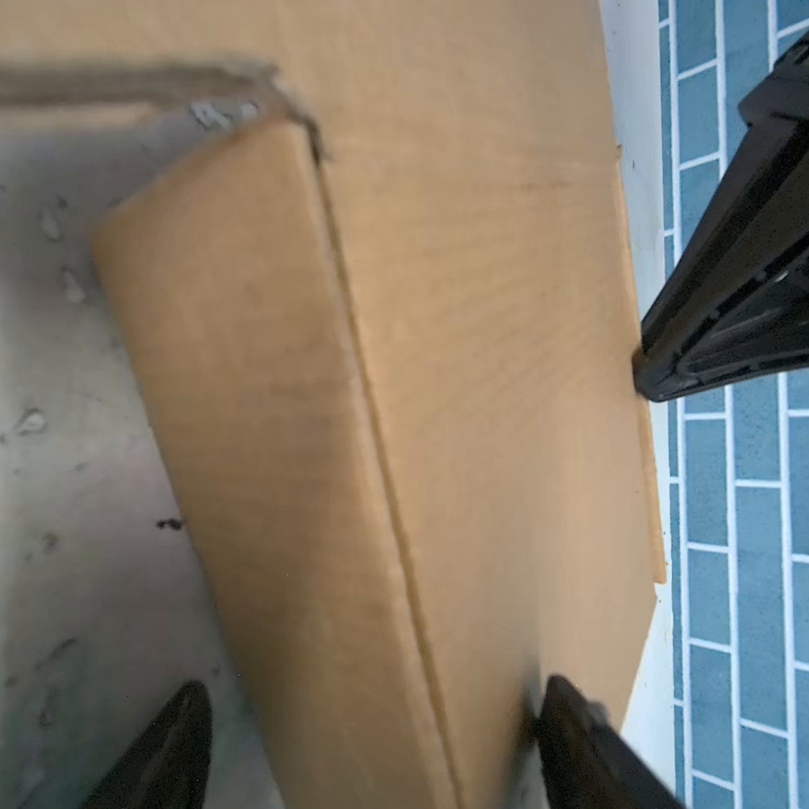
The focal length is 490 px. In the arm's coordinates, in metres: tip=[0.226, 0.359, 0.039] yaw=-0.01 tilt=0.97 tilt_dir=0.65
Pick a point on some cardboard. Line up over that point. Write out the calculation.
Cardboard: at (375, 294)
Where the gripper would land: (360, 704)
Error right in the picture ≈ -0.027 m (as if seen from straight overhead; perspective puts the point's pixel right of the landing spot)
Error up in the picture ≈ 0.064 m
Picture right, in the arm's axes = (cos(yaw), sin(yaw)) = (cos(-0.01), sin(-0.01)) = (1.000, -0.010)
Picture up, in the arm's axes = (-sin(yaw), cos(yaw)) = (0.010, 1.000)
Move = error right × picture right + error up × picture up = -0.027 × (1.000, -0.010) + 0.064 × (0.010, 1.000) = (-0.026, 0.064) m
Goal = tip + move = (0.226, 0.359) + (-0.026, 0.064) = (0.200, 0.423) m
Distance to move = √((-0.026)² + 0.064²) = 0.069 m
Lined up before moving (within 0.02 m)? 0.069 ≥ 0.02, so no
